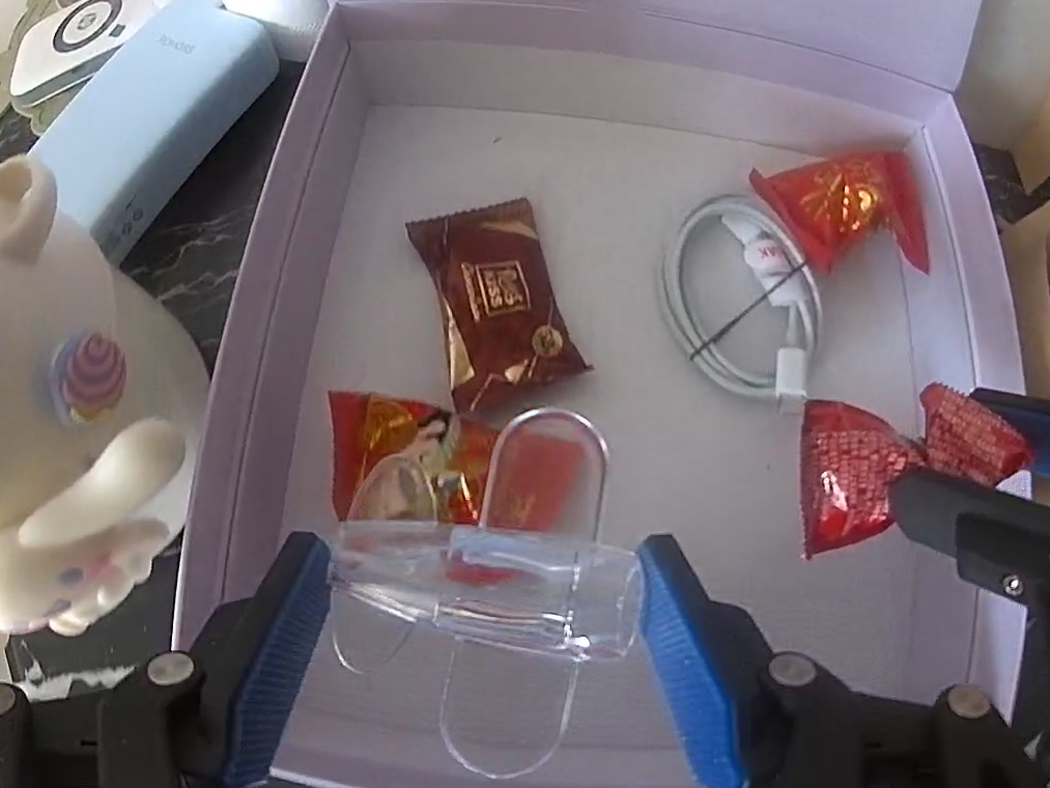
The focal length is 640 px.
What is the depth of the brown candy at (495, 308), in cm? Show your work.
Actual size ≈ 3.6 cm
Endpoints: (443, 323), (554, 293)
Apparent size = sqrt((554 - 443)^2 + (323 - 293)^2) = 115 px
Depth = focal length * actual size / apparent size = 640 * 3.6 / 115 = 20.0 cm
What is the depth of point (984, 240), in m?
0.152
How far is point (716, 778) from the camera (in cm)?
6.2
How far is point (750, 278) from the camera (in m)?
0.196
